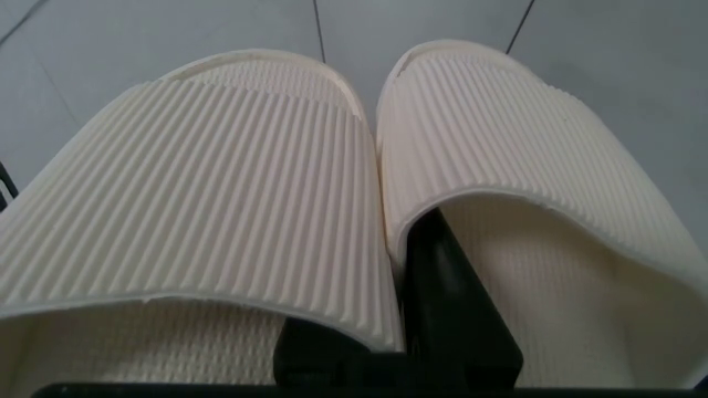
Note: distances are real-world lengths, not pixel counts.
### How much distance lies between the spot at pixel (448, 84) and the spot at pixel (436, 88), point to point?
About 0.5 centimetres

### Determine whether the spot at pixel (436, 88) is positioned farther from the camera than the spot at pixel (261, 64). Write 1 for yes and 0 for no.
0

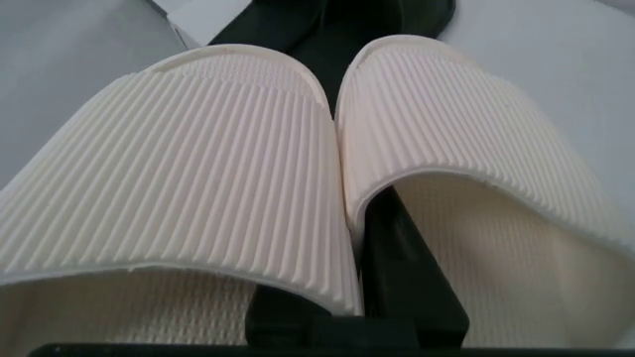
### How much distance lies between the spot at pixel (371, 75) and the spot at pixel (563, 124), point to point?
About 24.8 centimetres

### Determine whether the spot at pixel (563, 124) is positioned farther from the camera than the spot at pixel (371, 75). Write 1 for yes and 0 for no.
1

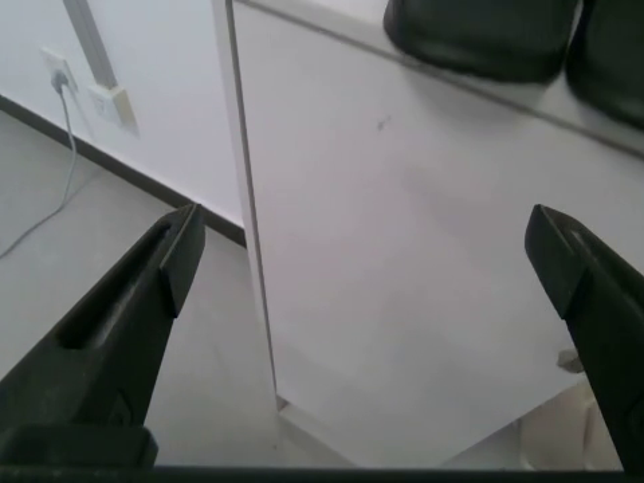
### How much distance lies between the spot at pixel (102, 361) and the spot at pixel (405, 193), point to point?
About 21.1 centimetres

### Determine whether the spot at pixel (32, 70) is positioned farther from the camera than the spot at pixel (405, 193). Write 1 for yes and 0 for no.
1

